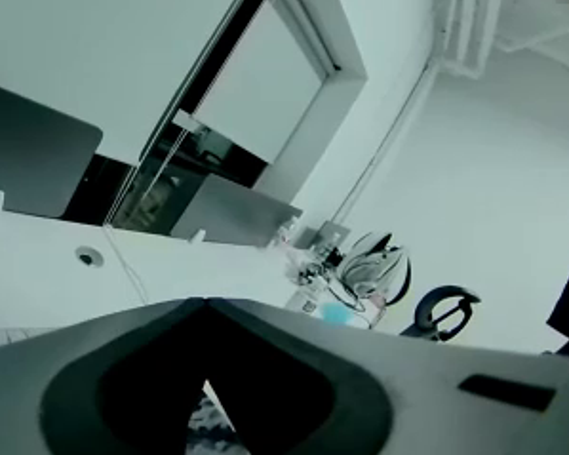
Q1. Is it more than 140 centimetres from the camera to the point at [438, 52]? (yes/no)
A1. yes

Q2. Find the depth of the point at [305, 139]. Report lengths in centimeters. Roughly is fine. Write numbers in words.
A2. one hundred fifty-four centimetres

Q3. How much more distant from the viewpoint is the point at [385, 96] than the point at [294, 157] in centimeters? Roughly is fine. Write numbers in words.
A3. twenty-seven centimetres

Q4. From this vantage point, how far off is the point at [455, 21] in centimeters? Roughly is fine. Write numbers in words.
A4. one hundred eighty-three centimetres

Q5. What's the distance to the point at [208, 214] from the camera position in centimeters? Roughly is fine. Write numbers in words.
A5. ninety-three centimetres

